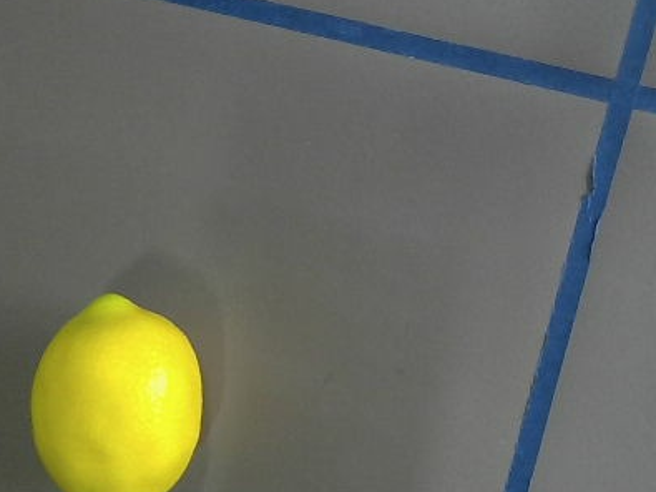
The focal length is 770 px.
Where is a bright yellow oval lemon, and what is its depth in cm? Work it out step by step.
Location: (115, 384)
Edges: (52, 340), (183, 472)
Apparent size = sqrt((183 - 52)^2 + (472 - 340)^2) = 186 px
Physical size ≈ 7.4 cm
Depth = focal length * physical size / apparent size = 770 * 7.4 / 186 = 30.6 cm
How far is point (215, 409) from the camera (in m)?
0.346
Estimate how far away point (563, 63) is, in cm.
32.3
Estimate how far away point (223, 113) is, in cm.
34.1
